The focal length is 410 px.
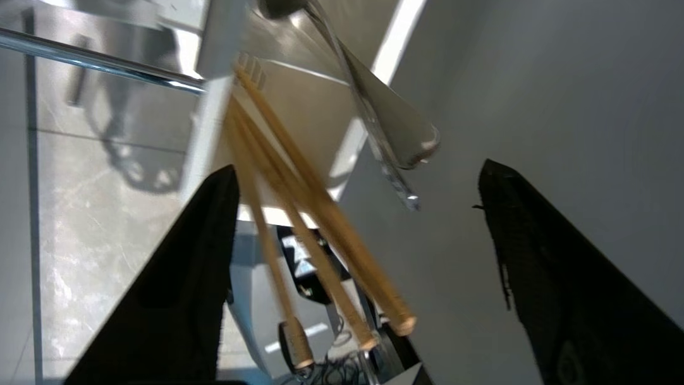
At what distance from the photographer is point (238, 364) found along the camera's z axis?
1.198m

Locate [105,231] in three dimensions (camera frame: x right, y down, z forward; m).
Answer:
(-0.493, 0.081, 0.830)

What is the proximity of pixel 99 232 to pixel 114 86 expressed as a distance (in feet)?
1.048

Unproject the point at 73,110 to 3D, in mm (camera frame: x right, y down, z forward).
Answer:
(-460, -141, 685)

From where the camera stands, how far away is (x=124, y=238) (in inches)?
33.61

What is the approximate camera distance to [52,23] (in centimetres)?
60.6

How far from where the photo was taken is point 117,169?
76.8 centimetres

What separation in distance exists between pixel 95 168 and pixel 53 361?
1.858 feet

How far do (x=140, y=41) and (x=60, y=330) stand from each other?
70.8 centimetres

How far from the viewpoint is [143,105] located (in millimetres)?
719

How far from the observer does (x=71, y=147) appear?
2.353 feet

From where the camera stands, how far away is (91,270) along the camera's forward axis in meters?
0.868

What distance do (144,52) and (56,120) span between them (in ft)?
0.637

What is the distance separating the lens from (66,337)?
0.942 m

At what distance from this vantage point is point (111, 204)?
0.801 m

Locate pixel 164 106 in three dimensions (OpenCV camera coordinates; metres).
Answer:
(-0.323, -0.156, 0.734)
